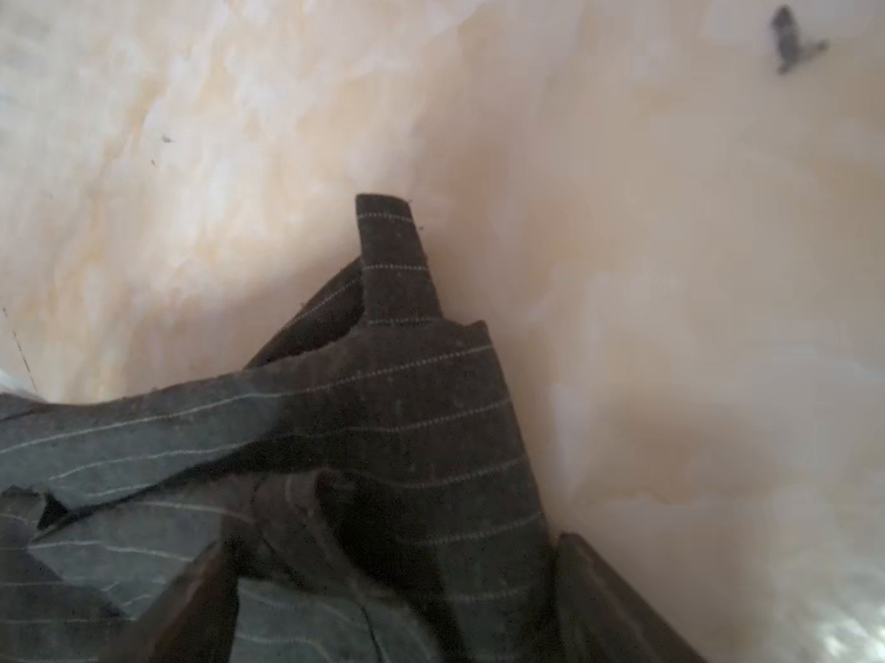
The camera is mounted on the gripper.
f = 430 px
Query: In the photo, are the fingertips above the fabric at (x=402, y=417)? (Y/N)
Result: N
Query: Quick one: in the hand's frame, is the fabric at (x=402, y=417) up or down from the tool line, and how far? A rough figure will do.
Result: 0.03 metres up
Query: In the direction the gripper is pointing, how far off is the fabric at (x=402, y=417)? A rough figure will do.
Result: around 0.01 metres
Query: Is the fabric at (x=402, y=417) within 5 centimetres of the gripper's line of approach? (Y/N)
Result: Y
